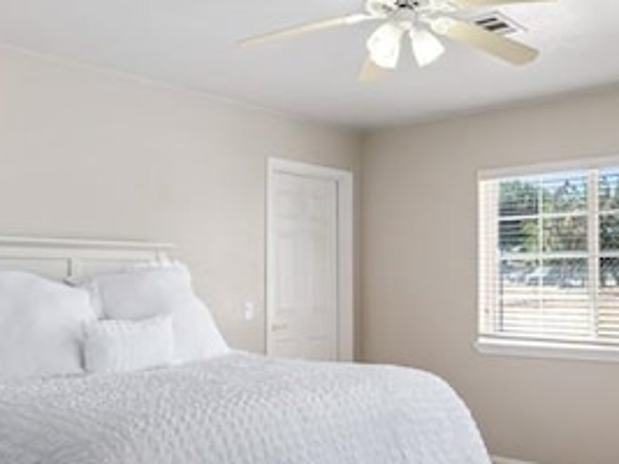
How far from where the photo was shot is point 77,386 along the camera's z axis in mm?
2697

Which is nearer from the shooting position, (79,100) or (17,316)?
(17,316)

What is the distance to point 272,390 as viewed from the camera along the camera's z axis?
2372mm

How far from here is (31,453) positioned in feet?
6.61

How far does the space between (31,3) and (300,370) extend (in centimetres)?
188

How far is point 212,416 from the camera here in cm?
209

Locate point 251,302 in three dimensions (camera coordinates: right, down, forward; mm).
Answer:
(-366, 474, 4863)

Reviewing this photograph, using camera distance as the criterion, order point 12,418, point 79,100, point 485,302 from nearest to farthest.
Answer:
point 12,418, point 79,100, point 485,302

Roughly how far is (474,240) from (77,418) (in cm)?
340

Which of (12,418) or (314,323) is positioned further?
(314,323)

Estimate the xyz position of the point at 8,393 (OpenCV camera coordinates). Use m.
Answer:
(-1.03, 0.57, 2.61)

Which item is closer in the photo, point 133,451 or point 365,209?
point 133,451

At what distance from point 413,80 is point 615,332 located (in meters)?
1.92

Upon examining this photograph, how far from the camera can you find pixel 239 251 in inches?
190

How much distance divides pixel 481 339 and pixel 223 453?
322cm

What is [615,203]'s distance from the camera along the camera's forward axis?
14.3 ft

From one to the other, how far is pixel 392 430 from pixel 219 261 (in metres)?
2.42

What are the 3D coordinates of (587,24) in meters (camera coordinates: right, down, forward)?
(1.25, -0.92, 3.32)

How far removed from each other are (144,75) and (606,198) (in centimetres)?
278

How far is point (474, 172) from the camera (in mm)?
5009

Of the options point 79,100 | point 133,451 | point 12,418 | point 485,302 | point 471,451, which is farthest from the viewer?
point 485,302

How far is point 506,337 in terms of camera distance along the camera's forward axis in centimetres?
481

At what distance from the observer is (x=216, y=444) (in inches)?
78.6
